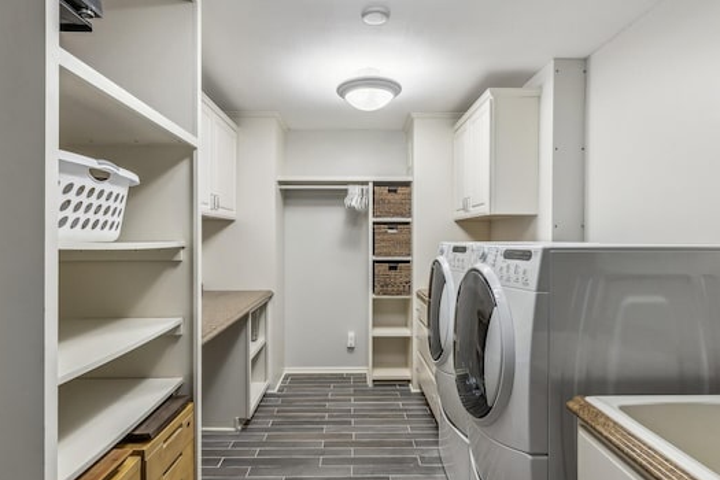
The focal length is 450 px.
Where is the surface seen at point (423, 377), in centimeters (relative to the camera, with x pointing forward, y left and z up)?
(335, -48, -105)

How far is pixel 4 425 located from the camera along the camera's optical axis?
0.82 metres

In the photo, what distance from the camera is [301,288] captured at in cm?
425

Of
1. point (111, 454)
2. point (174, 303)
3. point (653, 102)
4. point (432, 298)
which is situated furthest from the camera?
point (432, 298)

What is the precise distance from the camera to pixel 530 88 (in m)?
3.00

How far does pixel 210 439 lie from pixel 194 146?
6.64 ft

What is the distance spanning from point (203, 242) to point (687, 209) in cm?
325

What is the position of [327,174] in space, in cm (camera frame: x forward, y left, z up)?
(425, 31, 61)

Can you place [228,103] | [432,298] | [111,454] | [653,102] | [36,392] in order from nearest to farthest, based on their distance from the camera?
[36,392]
[111,454]
[653,102]
[432,298]
[228,103]

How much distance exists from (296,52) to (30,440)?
7.52 ft

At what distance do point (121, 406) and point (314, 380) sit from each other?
2744 millimetres

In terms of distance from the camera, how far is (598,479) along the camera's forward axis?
1061 mm

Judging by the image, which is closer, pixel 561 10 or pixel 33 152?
pixel 33 152

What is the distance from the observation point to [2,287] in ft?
2.74

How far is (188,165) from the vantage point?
1.66 m

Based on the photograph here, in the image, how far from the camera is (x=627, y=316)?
4.42ft

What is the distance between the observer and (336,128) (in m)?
4.22

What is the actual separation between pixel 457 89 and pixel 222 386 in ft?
8.63

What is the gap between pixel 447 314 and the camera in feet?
7.28

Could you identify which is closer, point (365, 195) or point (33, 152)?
point (33, 152)

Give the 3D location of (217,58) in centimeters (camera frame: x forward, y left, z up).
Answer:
(267, 84, 106)

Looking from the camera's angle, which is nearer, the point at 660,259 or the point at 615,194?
the point at 660,259

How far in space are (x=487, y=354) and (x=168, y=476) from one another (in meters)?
1.14
